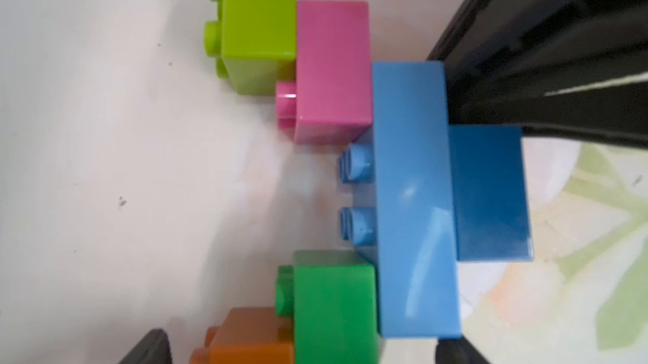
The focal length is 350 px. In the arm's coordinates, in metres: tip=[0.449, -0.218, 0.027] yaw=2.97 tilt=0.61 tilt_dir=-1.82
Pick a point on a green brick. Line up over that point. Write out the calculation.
Green brick: at (334, 337)
Where the gripper would land: (307, 349)
Offset right in the picture ~ 0.006 m
Offset up in the picture ~ 0.006 m
Picture right, in the arm's axes = (cos(yaw), sin(yaw)) = (cos(2.97), sin(2.97)) = (-0.985, 0.171)
Picture up, in the arm's axes = (-sin(yaw), cos(yaw)) = (-0.171, -0.985)
Move = offset right * picture right + offset up * picture up = 0.006 * (-0.985, 0.171) + 0.006 * (-0.171, -0.985) = (-0.007, -0.005) m
New position = tip + move = (0.449, -0.218) + (-0.007, -0.005) = (0.442, -0.223) m
Length of the move = sqrt((-0.007)**2 + (-0.005)**2) = 0.009 m
Lined up before moving (within 0.02 m)? 0.009 < 0.02, so yes
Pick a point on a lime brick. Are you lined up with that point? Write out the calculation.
Lime brick: at (258, 9)
Where the gripper would land: (307, 349)
Offset right in the picture ~ -0.014 m
Offset up in the picture ~ 0.088 m
Picture right, in the arm's axes = (cos(yaw), sin(yaw)) = (cos(2.97), sin(2.97)) = (-0.985, 0.171)
Picture up, in the arm's axes = (-sin(yaw), cos(yaw)) = (-0.171, -0.985)
Move = offset right * picture right + offset up * picture up = -0.014 * (-0.985, 0.171) + 0.088 * (-0.171, -0.985) = (-0.001, -0.089) m
New position = tip + move = (0.449, -0.218) + (-0.001, -0.089) = (0.448, -0.307) m
Length of the move = sqrt((-0.001)**2 + (-0.089)**2) = 0.089 m
Lined up (within 0.02 m)? 0.089 >= 0.02, so no
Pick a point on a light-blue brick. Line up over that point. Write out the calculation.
Light-blue brick: at (413, 201)
Where the gripper would land: (307, 349)
Offset right in the picture ~ 0.027 m
Offset up in the picture ~ 0.037 m
Picture right, in the arm's axes = (cos(yaw), sin(yaw)) = (cos(2.97), sin(2.97)) = (-0.985, 0.171)
Picture up, in the arm's axes = (-sin(yaw), cos(yaw)) = (-0.171, -0.985)
Move = offset right * picture right + offset up * picture up = 0.027 * (-0.985, 0.171) + 0.037 * (-0.171, -0.985) = (-0.033, -0.032) m
New position = tip + move = (0.449, -0.218) + (-0.033, -0.032) = (0.416, -0.250) m
Length of the move = sqrt((-0.033)**2 + (-0.032)**2) = 0.046 m
Lined up before moving (within 0.02 m)? 0.046 >= 0.02, so no
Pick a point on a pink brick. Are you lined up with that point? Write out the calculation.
Pink brick: at (331, 69)
Where the gripper would land: (307, 349)
Offset right in the picture ~ 0.007 m
Offset up in the picture ~ 0.071 m
Picture right, in the arm's axes = (cos(yaw), sin(yaw)) = (cos(2.97), sin(2.97)) = (-0.985, 0.171)
Picture up, in the arm's axes = (-sin(yaw), cos(yaw)) = (-0.171, -0.985)
Move = offset right * picture right + offset up * picture up = 0.007 * (-0.985, 0.171) + 0.071 * (-0.171, -0.985) = (-0.019, -0.069) m
New position = tip + move = (0.449, -0.218) + (-0.019, -0.069) = (0.430, -0.287) m
Length of the move = sqrt((-0.019)**2 + (-0.069)**2) = 0.072 m
Lined up (within 0.02 m)? 0.072 >= 0.02, so no
